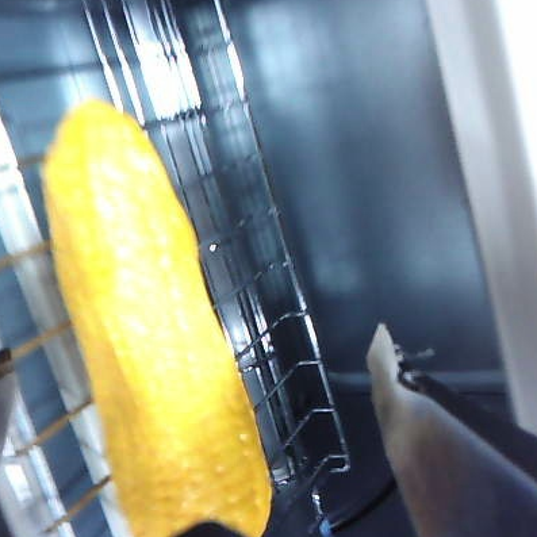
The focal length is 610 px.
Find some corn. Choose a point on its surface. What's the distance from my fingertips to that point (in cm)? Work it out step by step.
Where the fingertips would meet: pixel (198, 366), depth ≈ 13.4 cm
Corn: pixel (168, 391), depth ≈ 16.7 cm
Forward = object depth − fingertip depth = 16.7 − 13.4 = 3.3 cm
Right of the fingertips ≈ -0.8 cm
Down from the fingertips ≈ 1.3 cm
Straight-line distance = √(forward² + right² + down²) = √(3.3² + (-0.8)² + 1.3²) = 3.6 cm
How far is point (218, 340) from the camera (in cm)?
17.7
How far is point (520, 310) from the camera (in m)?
0.136
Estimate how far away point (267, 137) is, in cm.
30.8
